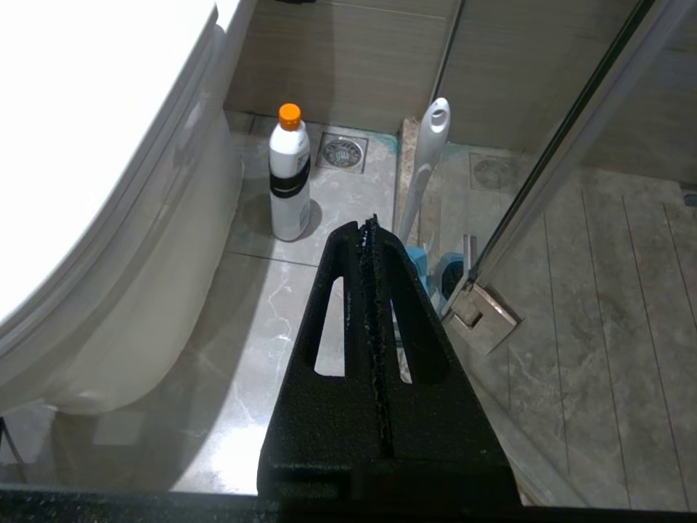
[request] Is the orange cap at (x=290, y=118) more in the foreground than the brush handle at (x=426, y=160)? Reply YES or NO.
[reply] NO
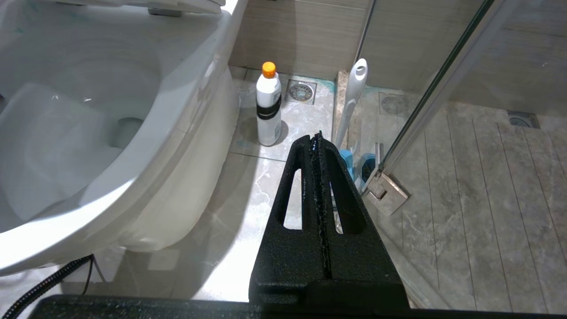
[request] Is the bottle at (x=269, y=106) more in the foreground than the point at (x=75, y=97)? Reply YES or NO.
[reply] NO
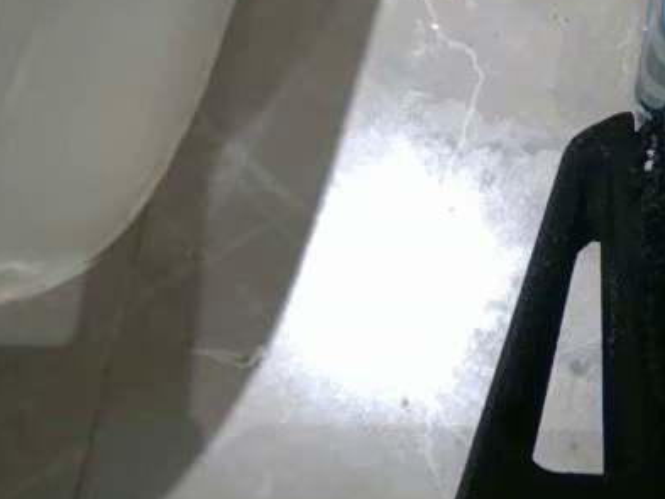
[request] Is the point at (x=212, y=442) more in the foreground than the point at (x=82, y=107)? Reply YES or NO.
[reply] NO
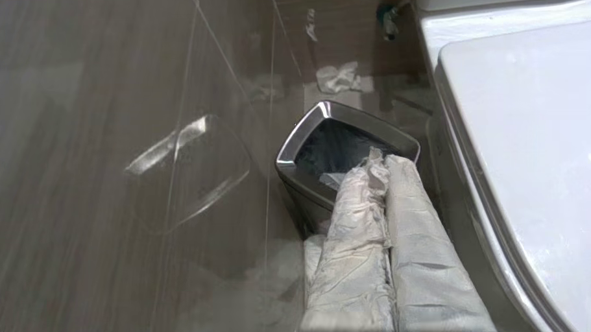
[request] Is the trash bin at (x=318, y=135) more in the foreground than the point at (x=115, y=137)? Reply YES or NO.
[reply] NO
